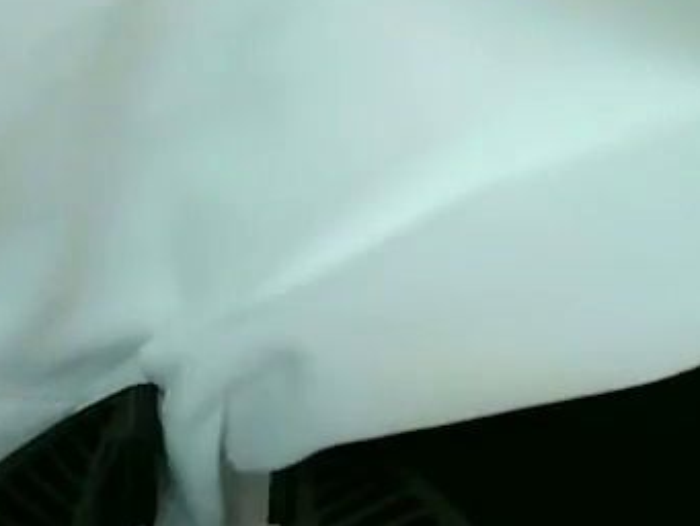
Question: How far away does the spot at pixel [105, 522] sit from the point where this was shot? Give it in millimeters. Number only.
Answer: 117

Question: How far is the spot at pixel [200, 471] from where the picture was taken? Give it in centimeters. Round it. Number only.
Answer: 14

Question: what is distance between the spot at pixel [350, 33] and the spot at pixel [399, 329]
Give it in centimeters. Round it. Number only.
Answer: 5

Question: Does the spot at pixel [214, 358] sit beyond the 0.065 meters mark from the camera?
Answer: Yes.

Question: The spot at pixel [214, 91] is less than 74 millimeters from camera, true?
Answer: No.

